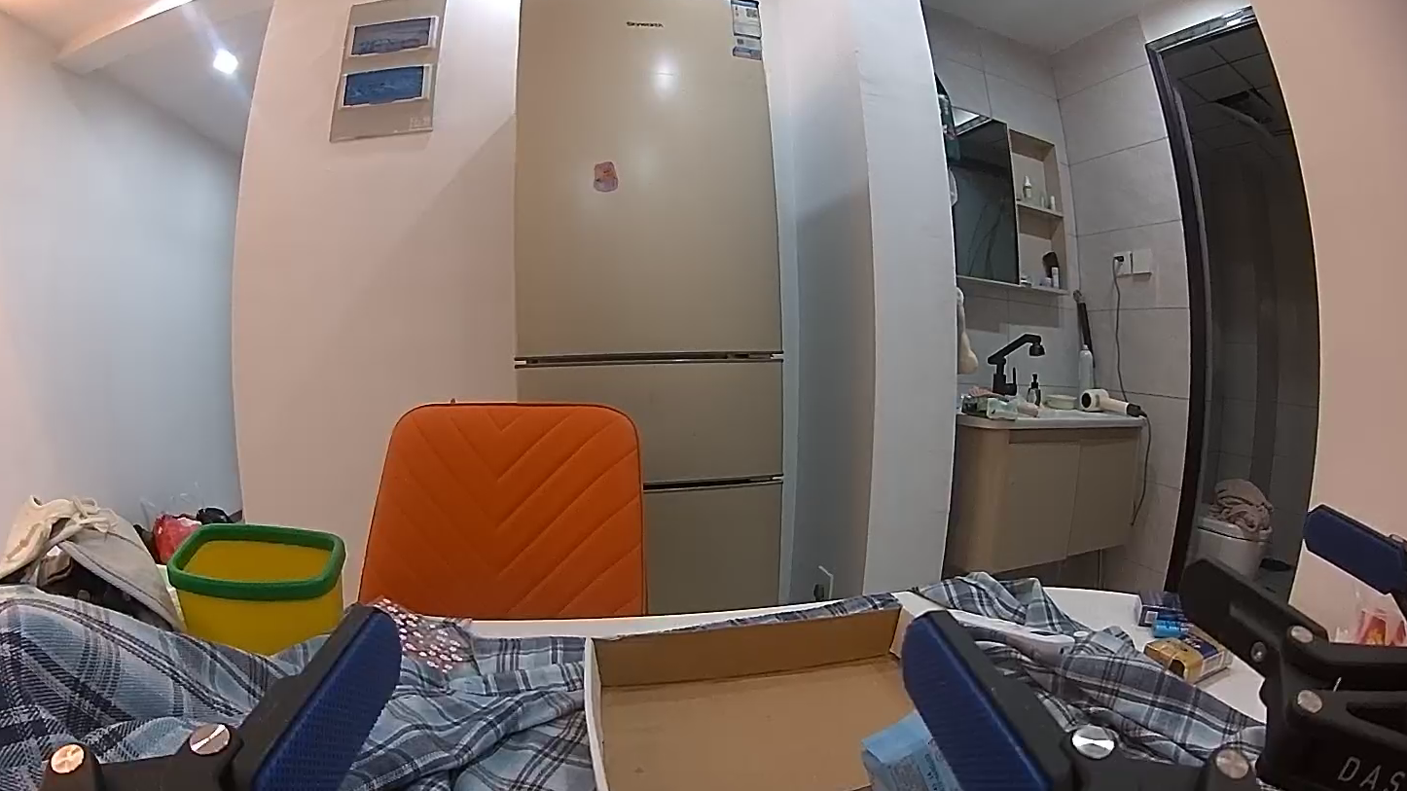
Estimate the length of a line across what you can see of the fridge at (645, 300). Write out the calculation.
Actual size ≈ 50.7 cm
Opposite edges: (517, 302), (779, 298)
Apparent size = √((779 - 517)² + (302 - 298)²) = 262 px
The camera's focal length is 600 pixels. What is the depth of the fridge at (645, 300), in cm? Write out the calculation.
Distance from the camera = focal length · actual size / apparent size = 600 · 50.7 / 262 = 116.1 cm
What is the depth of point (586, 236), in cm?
107.4
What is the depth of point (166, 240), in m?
2.286
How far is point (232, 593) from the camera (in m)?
0.327
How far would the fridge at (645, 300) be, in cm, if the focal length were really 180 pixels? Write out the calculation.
Distance from the camera = focal length · actual size / apparent size = 180 · 50.7 / 262 = 34.8 cm
